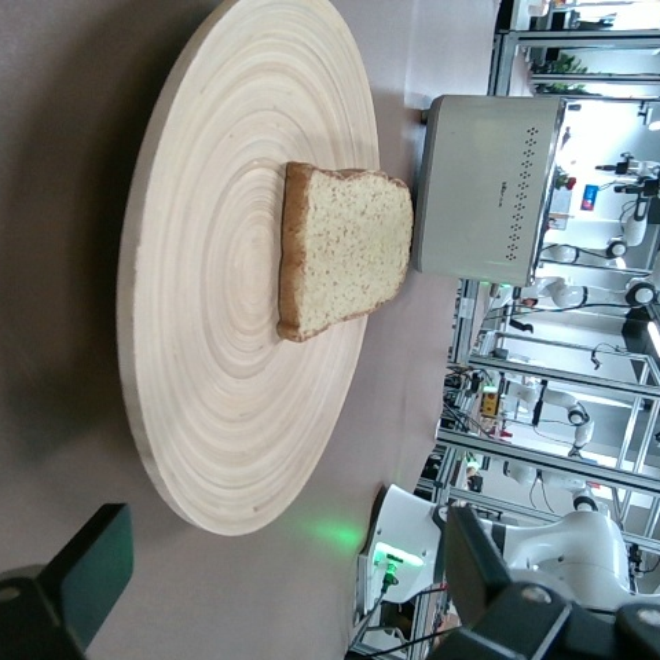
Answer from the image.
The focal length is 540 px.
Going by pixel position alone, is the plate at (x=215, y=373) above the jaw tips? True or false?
true

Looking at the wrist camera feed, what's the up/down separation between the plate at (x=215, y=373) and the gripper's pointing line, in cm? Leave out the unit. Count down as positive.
-3.0

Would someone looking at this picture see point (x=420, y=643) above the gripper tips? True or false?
false

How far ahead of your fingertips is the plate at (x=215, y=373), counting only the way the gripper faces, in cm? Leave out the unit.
13.3

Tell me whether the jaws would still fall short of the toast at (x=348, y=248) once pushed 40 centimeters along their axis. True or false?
false

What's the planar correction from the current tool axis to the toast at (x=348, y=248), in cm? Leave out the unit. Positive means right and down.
(2.9, -10.5)

